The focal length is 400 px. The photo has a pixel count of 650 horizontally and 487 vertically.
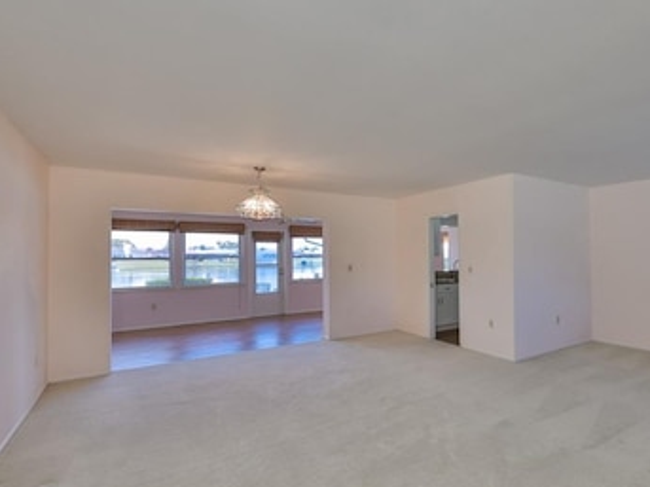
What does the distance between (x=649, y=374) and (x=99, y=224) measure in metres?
6.42

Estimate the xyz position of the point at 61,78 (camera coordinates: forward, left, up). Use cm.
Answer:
(281, 142, 95)

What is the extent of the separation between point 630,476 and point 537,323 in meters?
2.93

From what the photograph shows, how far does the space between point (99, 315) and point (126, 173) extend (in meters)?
1.68

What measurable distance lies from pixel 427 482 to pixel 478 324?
10.8 ft

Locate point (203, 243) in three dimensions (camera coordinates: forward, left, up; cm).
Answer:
(928, 226, -1)

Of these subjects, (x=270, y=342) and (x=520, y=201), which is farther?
(x=270, y=342)

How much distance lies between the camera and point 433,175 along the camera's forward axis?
4.87 meters

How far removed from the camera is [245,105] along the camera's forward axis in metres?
2.96

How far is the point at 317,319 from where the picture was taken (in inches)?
355

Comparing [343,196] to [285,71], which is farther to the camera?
[343,196]

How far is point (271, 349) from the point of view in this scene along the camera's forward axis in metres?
6.14

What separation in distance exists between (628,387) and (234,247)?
310 inches

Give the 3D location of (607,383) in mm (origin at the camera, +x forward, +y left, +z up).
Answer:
(3464, -2864, -1421)

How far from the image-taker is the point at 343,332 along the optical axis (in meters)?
6.62

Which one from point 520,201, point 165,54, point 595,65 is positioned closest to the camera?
point 595,65

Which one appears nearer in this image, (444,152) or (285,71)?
(285,71)

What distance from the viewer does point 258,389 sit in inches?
170

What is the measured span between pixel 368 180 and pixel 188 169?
212 centimetres

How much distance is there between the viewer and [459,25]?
1.71 m

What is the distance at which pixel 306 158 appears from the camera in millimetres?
4328

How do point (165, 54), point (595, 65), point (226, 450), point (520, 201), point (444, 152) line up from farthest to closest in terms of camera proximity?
point (520, 201) > point (444, 152) > point (226, 450) > point (165, 54) > point (595, 65)

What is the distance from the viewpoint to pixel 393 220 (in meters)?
7.09
